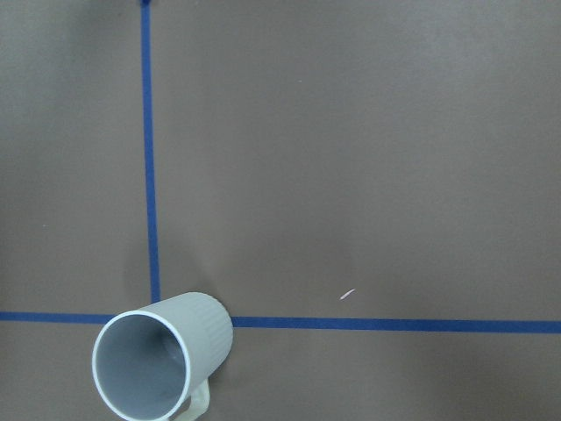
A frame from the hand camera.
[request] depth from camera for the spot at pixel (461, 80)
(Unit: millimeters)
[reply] 340 millimeters
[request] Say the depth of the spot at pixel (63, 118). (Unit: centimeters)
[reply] 43.0 centimeters
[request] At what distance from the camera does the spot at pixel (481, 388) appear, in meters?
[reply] 0.333 meters
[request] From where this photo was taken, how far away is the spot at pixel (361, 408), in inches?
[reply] 14.0 inches
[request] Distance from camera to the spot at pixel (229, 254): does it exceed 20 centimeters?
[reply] Yes
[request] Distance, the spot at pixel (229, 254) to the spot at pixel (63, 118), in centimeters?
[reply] 23.3 centimeters
